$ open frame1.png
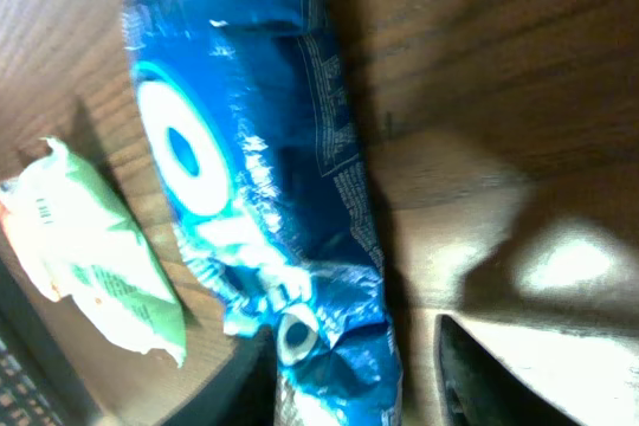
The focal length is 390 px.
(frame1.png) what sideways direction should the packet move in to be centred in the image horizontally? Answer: Right.
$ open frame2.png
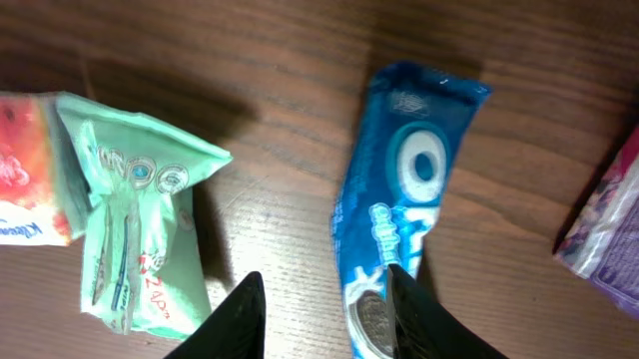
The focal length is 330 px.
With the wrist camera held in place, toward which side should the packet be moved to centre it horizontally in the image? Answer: Left.
